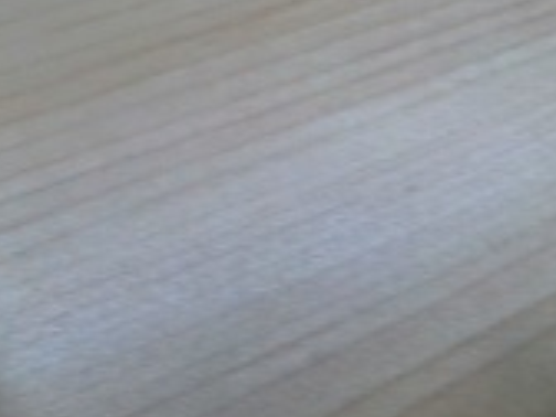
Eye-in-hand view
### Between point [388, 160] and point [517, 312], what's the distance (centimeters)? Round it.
3 cm

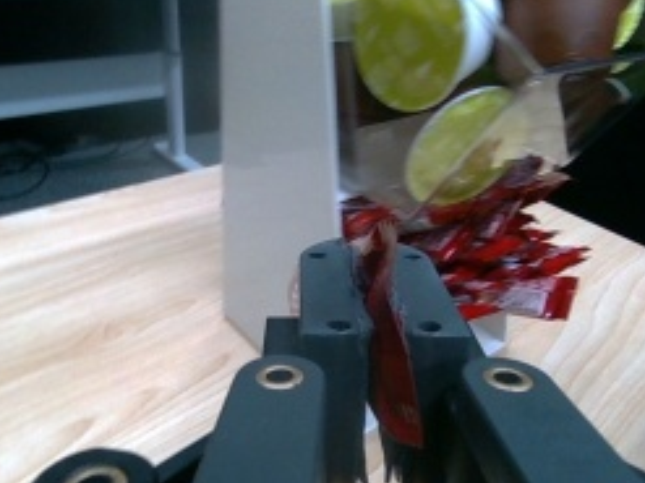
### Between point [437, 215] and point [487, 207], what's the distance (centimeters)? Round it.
3 cm

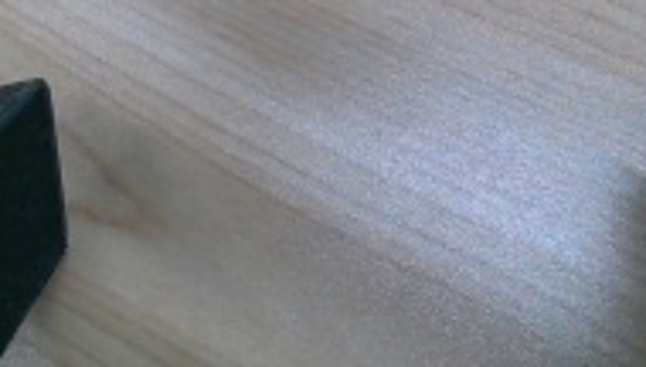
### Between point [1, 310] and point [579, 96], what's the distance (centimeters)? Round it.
8 cm

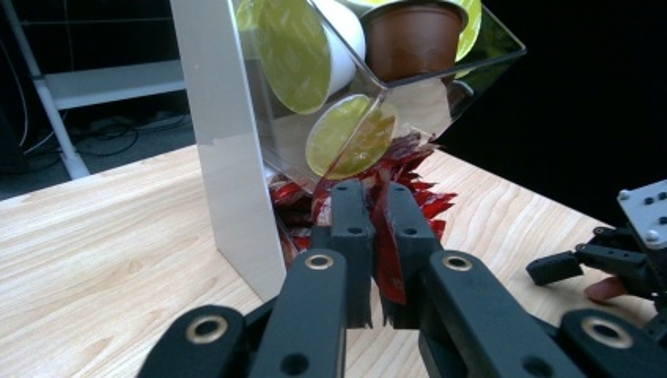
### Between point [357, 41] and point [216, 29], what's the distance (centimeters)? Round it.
8 cm

